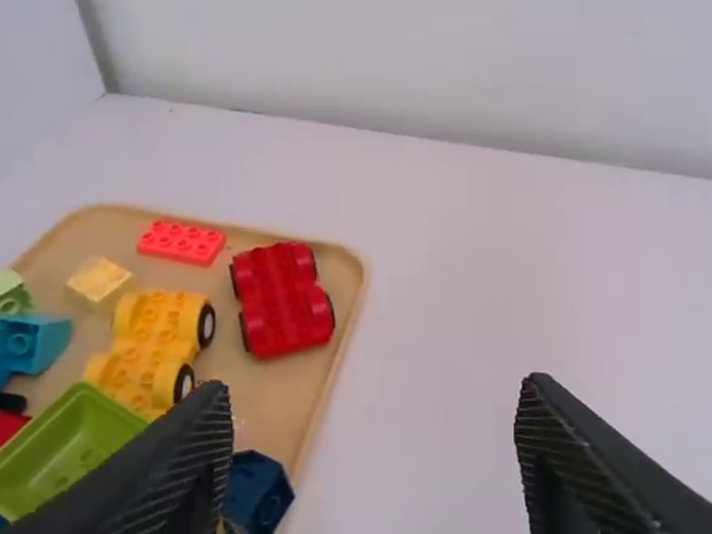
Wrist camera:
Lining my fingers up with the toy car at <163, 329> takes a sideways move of 136 mm to the left.
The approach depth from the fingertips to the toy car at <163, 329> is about 205 mm.
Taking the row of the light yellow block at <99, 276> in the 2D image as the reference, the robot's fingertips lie below it.
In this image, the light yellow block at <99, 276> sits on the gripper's left.
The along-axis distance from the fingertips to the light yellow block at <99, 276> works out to 254 mm.
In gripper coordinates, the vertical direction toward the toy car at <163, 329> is down.
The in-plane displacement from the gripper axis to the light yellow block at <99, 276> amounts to 199 mm to the left and 138 mm down.
